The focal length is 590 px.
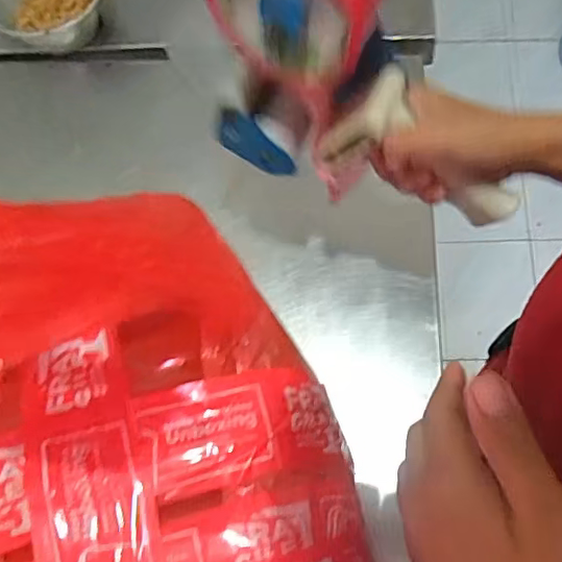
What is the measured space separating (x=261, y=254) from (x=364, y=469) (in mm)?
223

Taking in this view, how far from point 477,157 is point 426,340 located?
0.206m

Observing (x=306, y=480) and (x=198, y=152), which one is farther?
(x=198, y=152)

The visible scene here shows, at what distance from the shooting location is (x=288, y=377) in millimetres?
270

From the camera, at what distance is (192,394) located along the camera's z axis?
0.256 m

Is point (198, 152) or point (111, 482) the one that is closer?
point (111, 482)

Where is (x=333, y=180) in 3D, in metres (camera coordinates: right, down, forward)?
(0.043, -0.070, 0.459)

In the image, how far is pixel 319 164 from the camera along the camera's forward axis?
0.439m

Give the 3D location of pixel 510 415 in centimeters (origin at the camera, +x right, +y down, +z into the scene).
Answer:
(8.4, 5.0, 20.2)

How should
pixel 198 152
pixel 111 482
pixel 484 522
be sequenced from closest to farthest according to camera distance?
pixel 484 522, pixel 111 482, pixel 198 152

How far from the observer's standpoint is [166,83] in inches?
26.48

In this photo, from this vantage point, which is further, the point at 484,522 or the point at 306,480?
the point at 306,480

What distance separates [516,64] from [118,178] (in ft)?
4.348

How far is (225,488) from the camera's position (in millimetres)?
240

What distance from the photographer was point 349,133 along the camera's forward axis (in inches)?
15.94

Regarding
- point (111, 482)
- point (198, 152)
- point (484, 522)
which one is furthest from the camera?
point (198, 152)

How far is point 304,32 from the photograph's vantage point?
364 mm

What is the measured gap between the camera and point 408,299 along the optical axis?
54.9cm

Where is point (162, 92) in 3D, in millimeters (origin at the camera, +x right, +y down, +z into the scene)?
(-113, -184, 670)

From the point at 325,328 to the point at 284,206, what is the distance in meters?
0.130

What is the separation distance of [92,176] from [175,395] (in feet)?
1.405

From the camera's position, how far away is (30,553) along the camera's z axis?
23.5cm

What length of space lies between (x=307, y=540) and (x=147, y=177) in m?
0.471
